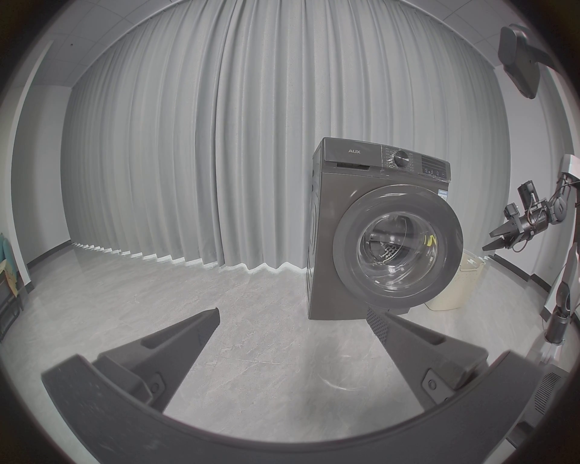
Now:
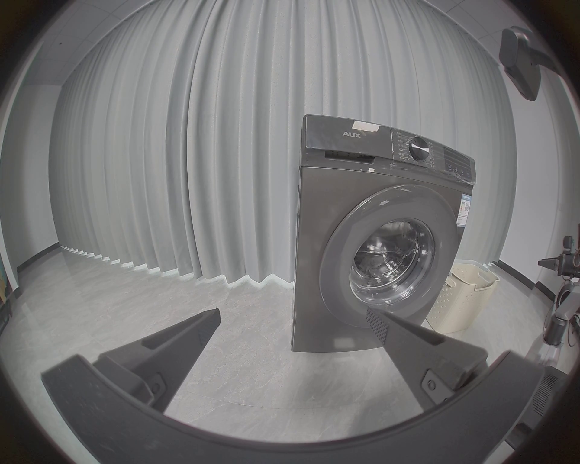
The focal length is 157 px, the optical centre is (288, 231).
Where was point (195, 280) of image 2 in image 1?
[218, 268]
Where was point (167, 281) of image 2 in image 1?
[191, 269]
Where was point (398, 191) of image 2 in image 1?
[386, 188]
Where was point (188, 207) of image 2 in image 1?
[215, 203]
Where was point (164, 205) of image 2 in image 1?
[191, 201]
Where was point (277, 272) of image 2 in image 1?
[291, 260]
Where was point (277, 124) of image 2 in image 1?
[293, 134]
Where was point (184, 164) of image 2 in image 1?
[213, 166]
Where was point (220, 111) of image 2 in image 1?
[244, 121]
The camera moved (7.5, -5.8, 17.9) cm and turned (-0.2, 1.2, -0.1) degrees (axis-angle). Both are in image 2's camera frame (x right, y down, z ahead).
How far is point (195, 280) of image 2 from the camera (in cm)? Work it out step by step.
Match in image 1: (218, 268)
Lens distortion: too large to triangulate
Depth by eye ≈ 101.5 cm
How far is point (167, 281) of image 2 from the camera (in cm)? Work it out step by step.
Match in image 1: (191, 269)
Lens distortion: too large to triangulate
Depth by eye ≈ 96.1 cm
